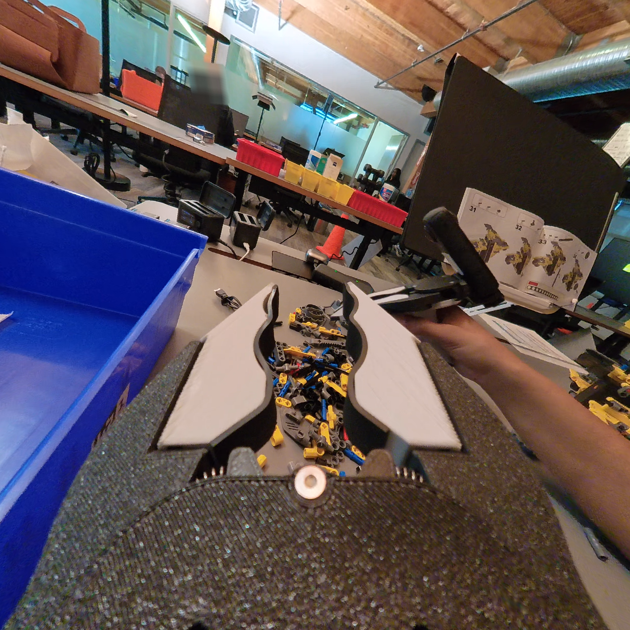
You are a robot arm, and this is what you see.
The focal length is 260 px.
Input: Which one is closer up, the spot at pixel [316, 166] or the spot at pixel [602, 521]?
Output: spot at pixel [602, 521]
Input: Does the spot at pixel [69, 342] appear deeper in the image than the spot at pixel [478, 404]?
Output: Yes
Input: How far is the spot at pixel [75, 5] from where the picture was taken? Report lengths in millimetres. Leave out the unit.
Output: 3947
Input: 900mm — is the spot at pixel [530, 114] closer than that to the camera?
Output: Yes
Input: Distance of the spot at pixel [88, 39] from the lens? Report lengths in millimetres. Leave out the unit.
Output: 1327
